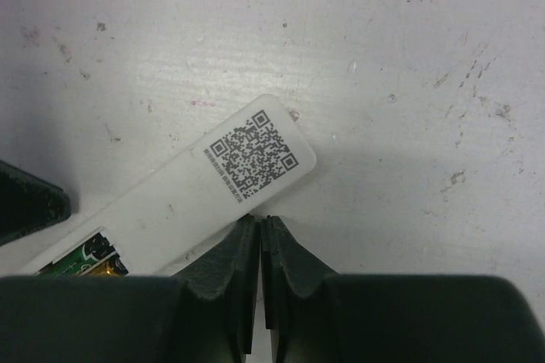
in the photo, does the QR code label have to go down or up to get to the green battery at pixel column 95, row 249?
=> down
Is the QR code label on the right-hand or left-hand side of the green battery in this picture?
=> right
